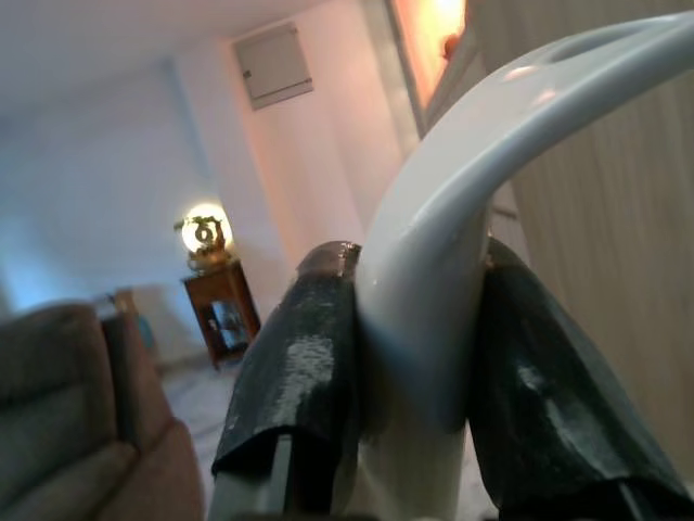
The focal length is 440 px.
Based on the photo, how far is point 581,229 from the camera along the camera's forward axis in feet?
3.300

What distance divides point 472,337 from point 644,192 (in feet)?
3.675

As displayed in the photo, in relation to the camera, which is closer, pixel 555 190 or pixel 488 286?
pixel 488 286

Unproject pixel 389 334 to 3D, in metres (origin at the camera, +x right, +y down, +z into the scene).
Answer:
(0.006, 0.012, 0.065)

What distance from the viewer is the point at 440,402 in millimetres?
70

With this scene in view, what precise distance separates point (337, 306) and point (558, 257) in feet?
3.540

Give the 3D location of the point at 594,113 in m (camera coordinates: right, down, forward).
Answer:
(0.039, -0.022, 0.069)

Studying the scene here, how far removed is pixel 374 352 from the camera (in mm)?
68

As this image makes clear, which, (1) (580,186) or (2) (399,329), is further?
(1) (580,186)

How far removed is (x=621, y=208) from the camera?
98.7 cm

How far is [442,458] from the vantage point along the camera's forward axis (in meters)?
0.078

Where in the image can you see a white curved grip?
(455, 216)

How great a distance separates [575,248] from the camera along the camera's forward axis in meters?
1.016

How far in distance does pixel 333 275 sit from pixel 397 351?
1.6 centimetres

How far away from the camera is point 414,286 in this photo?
6.1 cm

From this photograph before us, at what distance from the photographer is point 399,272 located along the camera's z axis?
0.061 meters
